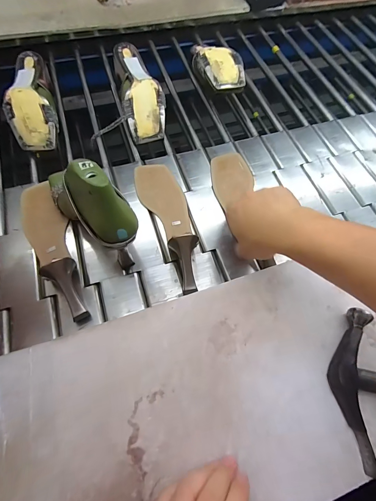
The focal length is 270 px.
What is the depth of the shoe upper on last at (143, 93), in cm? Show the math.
Edge pixels: (127, 42), (148, 142)
True size ~ 21.5 cm
Apparent size = sqrt((148 - 127)**2 + (142 - 42)**2) = 102 px
Distance = focal length * true size / apparent size = 270 * 21.5 / 102 = 56.9 cm
